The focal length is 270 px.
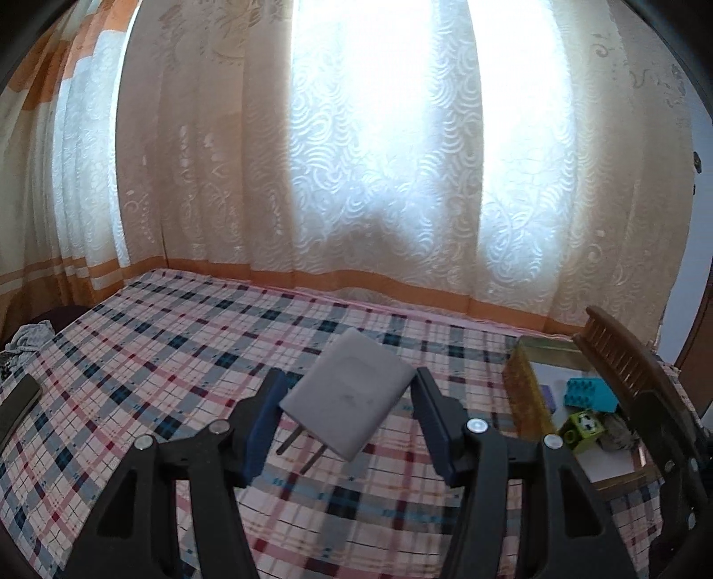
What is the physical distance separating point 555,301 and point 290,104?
486 mm

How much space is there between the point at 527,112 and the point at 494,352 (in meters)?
0.322

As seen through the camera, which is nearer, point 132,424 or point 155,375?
point 132,424

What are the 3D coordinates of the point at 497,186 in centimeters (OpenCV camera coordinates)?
(19.5, -15.5, 29.3)

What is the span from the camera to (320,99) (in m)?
0.281

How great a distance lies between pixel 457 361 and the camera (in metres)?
0.306

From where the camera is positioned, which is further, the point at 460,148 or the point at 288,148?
the point at 288,148

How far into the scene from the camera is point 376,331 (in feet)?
1.164

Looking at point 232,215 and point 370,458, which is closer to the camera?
point 370,458

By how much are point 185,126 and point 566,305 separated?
2.313 ft

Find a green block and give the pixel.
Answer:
(582, 428)

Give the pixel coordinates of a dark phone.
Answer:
(18, 410)

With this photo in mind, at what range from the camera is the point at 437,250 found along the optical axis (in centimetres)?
35.4

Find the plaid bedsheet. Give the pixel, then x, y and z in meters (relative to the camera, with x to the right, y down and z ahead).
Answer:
(178, 348), at (-0.210, 0.054, 0.288)

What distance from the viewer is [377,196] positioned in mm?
378

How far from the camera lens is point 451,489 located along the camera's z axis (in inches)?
6.45

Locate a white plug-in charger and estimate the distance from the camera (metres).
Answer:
(350, 397), 0.101 metres

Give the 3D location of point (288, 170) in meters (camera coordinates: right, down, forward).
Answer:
(-0.083, -0.184, 0.336)

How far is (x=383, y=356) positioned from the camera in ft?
0.365

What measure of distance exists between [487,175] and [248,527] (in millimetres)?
437

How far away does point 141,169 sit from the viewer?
376 millimetres

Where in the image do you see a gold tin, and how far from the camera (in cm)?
(526,392), 21.3 cm
